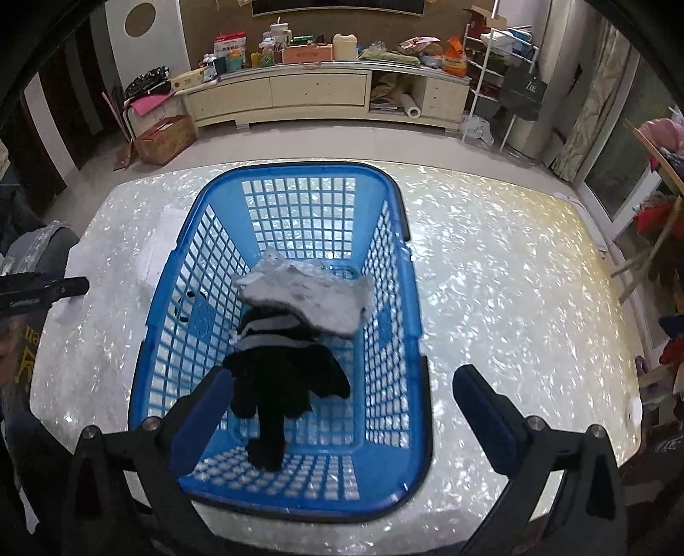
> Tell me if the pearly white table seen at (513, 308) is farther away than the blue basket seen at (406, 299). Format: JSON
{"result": true}
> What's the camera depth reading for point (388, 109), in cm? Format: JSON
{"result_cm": 131.9}
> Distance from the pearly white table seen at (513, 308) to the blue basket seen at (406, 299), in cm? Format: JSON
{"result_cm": 24.2}
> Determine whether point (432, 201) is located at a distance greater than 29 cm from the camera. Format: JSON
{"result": true}
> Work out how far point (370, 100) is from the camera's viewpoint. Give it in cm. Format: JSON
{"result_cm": 131.2}
